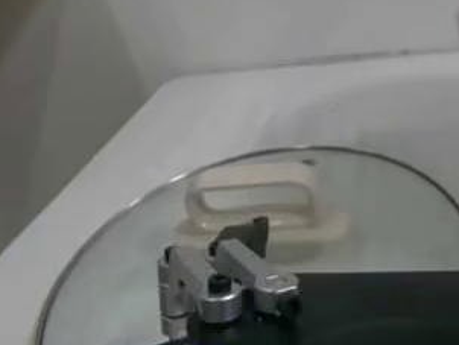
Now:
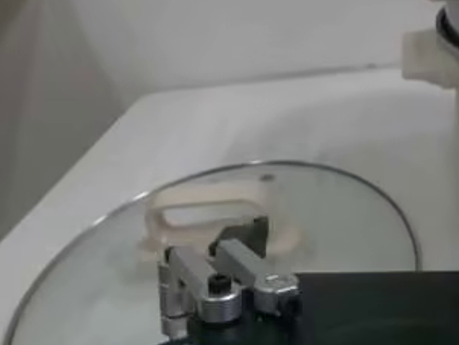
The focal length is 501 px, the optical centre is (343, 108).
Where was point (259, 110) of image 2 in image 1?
[290, 94]
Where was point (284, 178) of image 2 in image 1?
[326, 164]
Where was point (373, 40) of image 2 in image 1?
[407, 23]
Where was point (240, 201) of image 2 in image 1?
[287, 183]
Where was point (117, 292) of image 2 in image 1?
[154, 279]
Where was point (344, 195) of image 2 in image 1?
[388, 180]
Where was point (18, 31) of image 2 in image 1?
[44, 12]
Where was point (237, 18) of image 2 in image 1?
[267, 0]
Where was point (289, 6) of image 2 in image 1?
out of view
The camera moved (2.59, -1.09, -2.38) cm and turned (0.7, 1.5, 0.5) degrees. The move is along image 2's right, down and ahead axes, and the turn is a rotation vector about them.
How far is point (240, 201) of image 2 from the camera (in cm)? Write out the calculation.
Match in image 1: (287, 183)
Lens distortion: small
Corrected for the turn = (287, 183) rotated by (-0.7, -1.5, -0.5) degrees = (274, 190)
Shift in x = 274 - 240 = 34 px
Pixels from centre = 274 - 343 = -69 px
Depth = (focal length × move right - pixels from centre × move ahead) / shift = (501 × 2.59 - (-69) × (-2.38)) / 34 = (1297.59 - 164.22) / 34 = 1133.37 / 34 = 33.3 cm
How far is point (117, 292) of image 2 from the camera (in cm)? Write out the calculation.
Match in image 1: (154, 279)
Lens distortion: small
Corrected for the turn = (154, 279) rotated by (-0.7, -1.5, -0.5) degrees = (140, 289)
Shift in x = 140 - 117 = 23 px
Pixels from centre = 140 - 343 = -203 px
Depth = (focal length × move right - pixels from centre × move ahead) / shift = (501 × 2.59 - (-203) × (-2.38)) / 23 = (1297.59 - 483.14) / 23 = 814.45 / 23 = 35.4 cm
